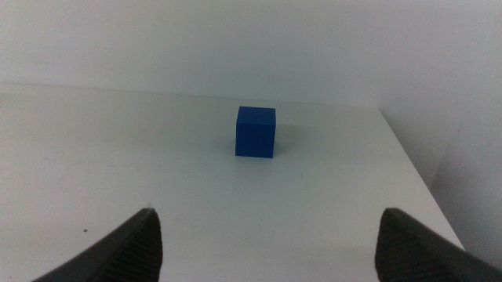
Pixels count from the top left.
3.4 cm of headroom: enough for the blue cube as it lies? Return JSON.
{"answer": false}
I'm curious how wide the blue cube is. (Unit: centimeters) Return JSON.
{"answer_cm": 5.0}
